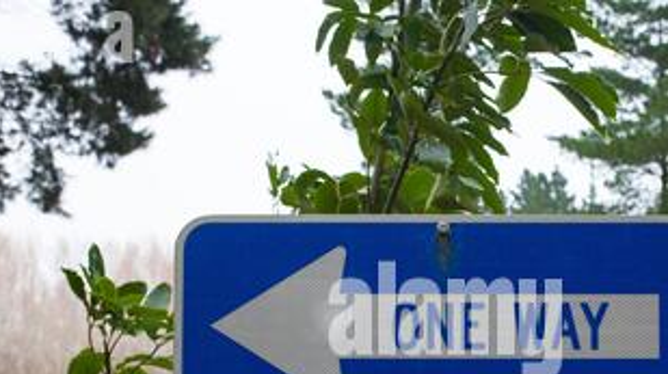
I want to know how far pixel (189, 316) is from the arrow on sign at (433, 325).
1.0 feet.
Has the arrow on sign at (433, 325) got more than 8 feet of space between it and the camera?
No.
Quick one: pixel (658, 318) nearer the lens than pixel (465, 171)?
Yes.
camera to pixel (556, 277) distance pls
6.3 feet.
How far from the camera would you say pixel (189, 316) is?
6.3 feet.
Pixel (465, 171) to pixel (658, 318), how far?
2.0 feet.
